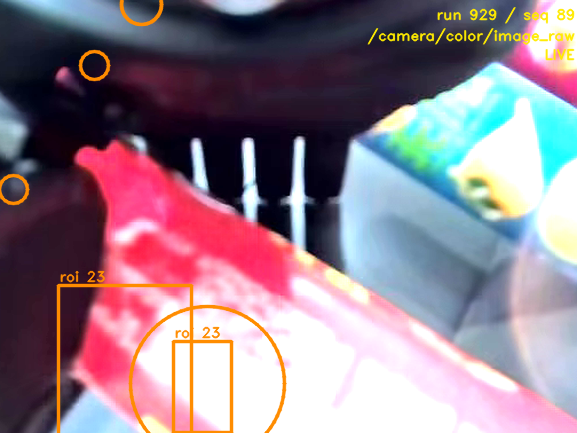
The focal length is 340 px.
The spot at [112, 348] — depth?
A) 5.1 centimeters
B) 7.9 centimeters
B

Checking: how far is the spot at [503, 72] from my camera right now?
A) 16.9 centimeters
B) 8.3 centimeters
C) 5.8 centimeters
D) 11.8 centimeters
A

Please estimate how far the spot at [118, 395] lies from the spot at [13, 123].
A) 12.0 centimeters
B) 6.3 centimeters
B

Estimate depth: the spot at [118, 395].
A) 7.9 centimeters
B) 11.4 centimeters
A

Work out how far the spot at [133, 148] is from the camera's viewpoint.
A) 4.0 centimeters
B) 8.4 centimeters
B

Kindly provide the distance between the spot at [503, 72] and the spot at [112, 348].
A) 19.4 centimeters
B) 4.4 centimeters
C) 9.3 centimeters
A

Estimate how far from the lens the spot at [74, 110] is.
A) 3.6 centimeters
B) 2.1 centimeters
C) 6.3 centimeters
C

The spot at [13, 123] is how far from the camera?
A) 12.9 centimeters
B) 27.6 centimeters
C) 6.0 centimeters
C

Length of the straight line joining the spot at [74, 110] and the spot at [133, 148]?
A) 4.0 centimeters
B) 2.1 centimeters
B

